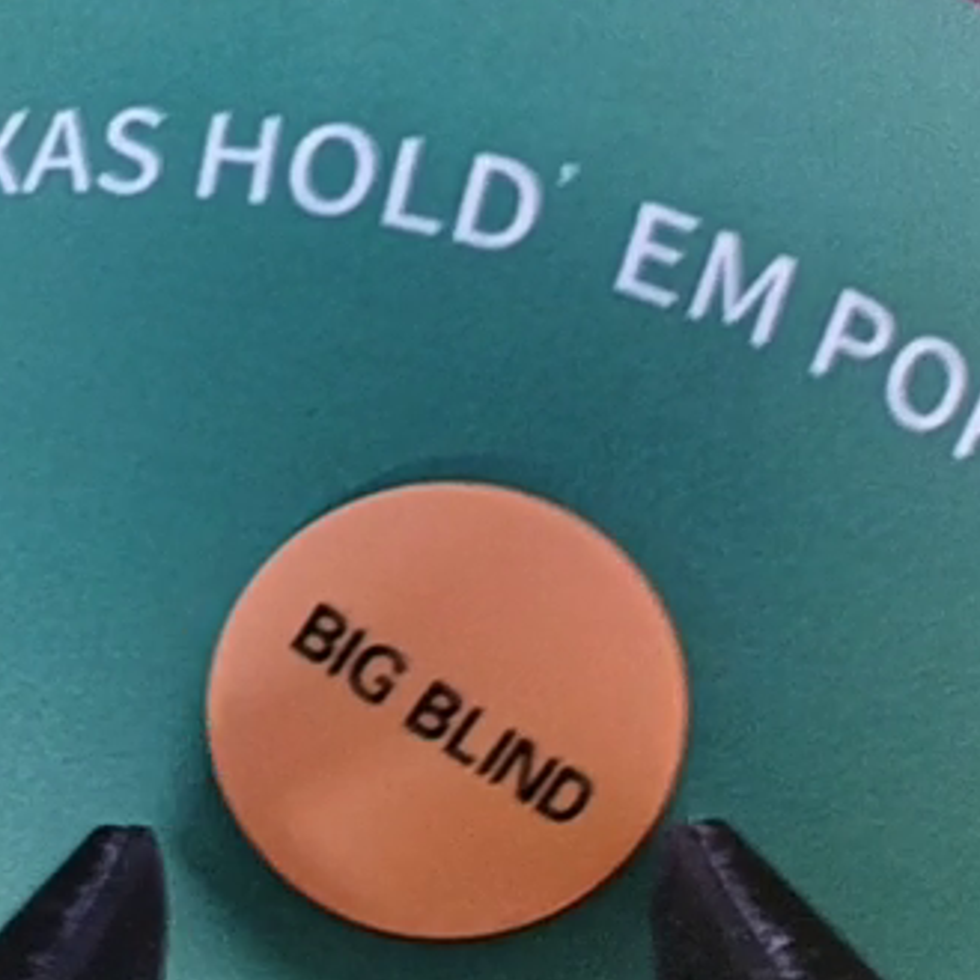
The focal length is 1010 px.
How far do the fingertips need to slide left or right to match up with the big blind button at pixel <448, 707>, in m? Return JSON. Positive means right.
Answer:
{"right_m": 0.004}
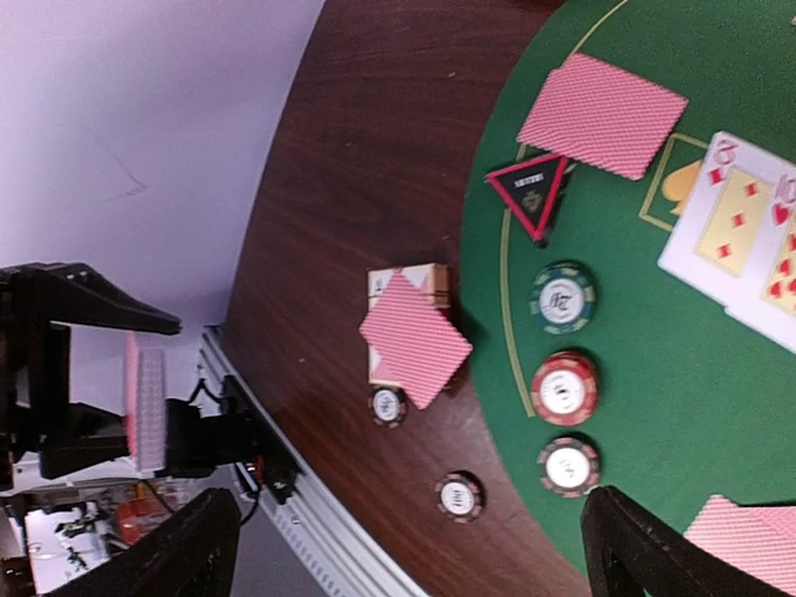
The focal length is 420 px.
How far do the fingertips need to slide left or right to match up with the red-black triangle marker at pixel <532, 193>, in m? Return JSON. Count right as positive.
Answer:
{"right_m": 0.079}
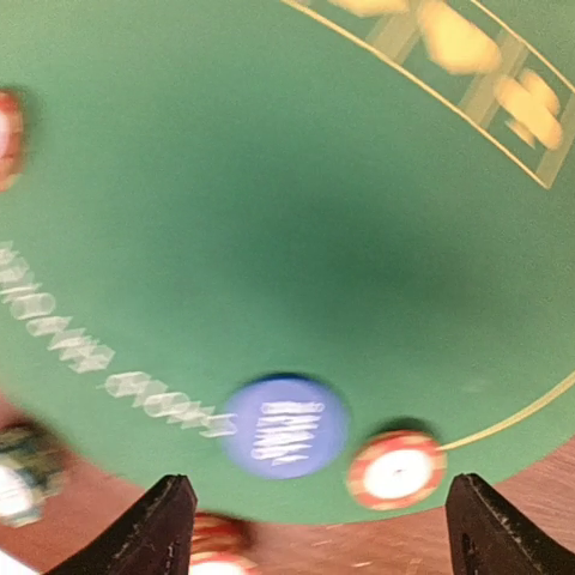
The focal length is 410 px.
How far do the fingertips need to slide left or right to match up with the red-orange chip at pixel <395, 470>, in m? Return JSON. Count right as positive.
Answer:
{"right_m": 0.034}
